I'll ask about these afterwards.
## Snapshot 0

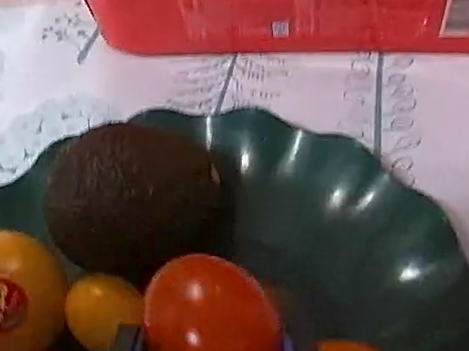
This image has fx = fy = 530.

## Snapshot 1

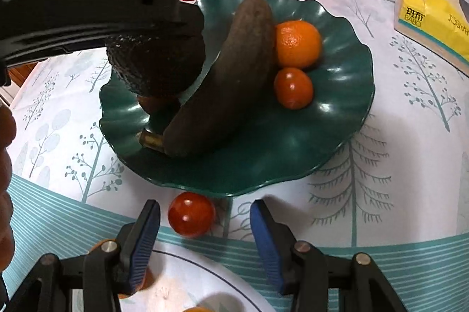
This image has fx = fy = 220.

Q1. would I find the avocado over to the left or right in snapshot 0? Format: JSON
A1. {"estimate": "left"}

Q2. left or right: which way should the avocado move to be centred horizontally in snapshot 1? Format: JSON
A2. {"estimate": "right"}

